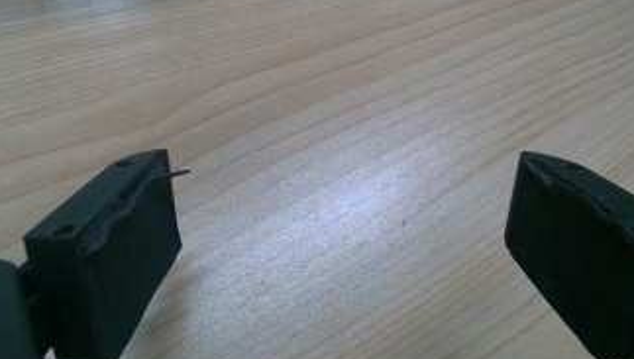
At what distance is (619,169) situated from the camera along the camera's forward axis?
0.557ft

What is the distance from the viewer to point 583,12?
230 millimetres

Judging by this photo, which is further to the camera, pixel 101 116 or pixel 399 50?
pixel 399 50

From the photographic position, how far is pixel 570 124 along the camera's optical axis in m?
0.179

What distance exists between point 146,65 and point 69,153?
0.043m

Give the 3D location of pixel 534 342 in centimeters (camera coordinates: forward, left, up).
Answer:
(12.4, -6.4, -4.8)

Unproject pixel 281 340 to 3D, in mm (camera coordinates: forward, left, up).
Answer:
(112, 9, -42)

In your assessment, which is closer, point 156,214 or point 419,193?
point 156,214

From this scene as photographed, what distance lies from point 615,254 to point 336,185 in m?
0.084

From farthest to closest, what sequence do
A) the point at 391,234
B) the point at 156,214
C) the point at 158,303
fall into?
the point at 391,234 > the point at 158,303 > the point at 156,214

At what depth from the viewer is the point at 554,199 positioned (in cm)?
8.4

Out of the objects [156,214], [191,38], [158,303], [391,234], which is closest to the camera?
[156,214]

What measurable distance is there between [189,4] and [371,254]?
12.5 cm

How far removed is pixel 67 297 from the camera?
0.219ft

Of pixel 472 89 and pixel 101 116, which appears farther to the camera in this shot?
pixel 472 89

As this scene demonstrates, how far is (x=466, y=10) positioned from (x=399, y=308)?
0.156m

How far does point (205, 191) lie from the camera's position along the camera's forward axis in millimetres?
131

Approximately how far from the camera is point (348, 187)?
14.1 cm

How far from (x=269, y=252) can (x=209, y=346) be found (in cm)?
3.0

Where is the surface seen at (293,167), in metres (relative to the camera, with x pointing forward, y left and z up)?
(0.141, 0.008, 0.004)

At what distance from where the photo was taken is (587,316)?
0.077 m

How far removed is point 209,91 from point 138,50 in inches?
1.26

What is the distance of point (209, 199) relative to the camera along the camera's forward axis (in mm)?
130
